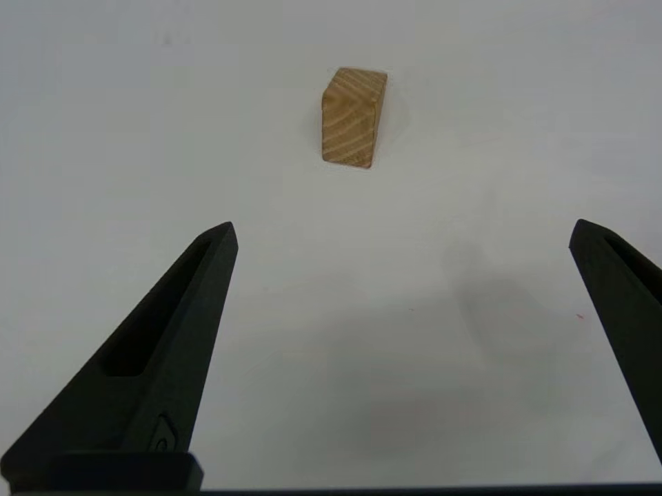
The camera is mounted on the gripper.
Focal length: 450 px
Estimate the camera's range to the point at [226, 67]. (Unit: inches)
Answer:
~9.2 in
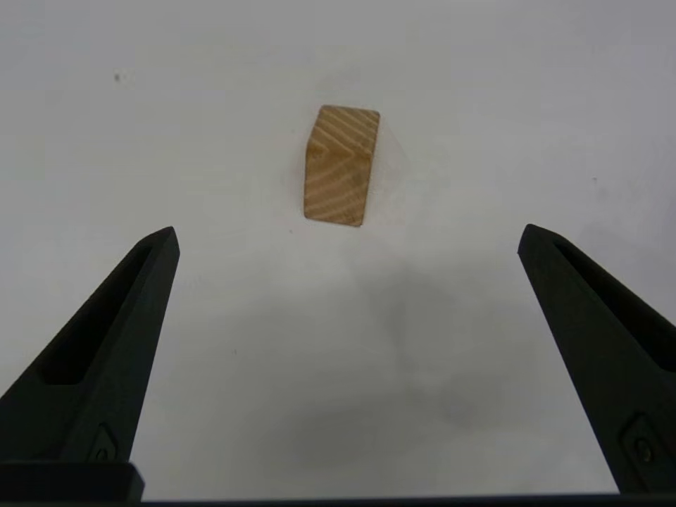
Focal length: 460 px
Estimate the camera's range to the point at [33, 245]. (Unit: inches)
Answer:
~7.8 in
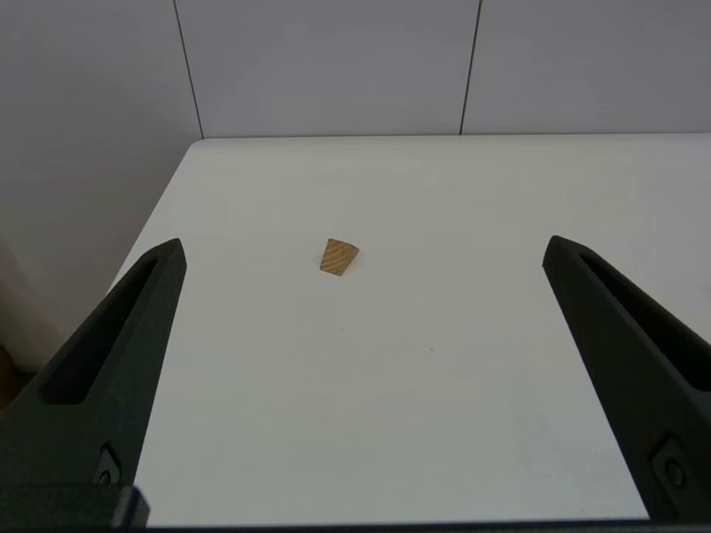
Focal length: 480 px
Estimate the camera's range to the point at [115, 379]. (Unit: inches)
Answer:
~3.0 in
